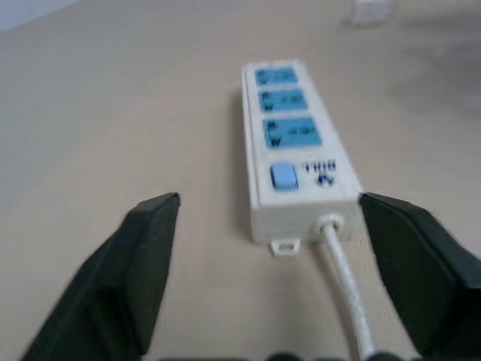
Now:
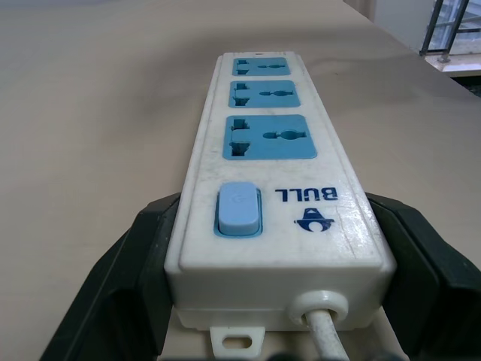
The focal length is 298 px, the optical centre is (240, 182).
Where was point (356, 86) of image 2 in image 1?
[441, 93]
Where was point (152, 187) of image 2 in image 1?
hidden
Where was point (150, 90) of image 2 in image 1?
hidden
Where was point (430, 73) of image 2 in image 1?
out of view
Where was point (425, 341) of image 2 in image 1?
on the gripper
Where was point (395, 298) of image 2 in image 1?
on the gripper
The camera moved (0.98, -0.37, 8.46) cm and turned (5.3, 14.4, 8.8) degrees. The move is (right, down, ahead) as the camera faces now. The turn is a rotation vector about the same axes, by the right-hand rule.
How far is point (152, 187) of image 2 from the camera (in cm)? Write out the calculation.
In image 1: hidden, so can't triangulate
Depth ≈ 13.7 cm
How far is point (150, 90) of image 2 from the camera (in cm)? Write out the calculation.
In image 1: hidden, so can't triangulate
Depth ≈ 22.0 cm
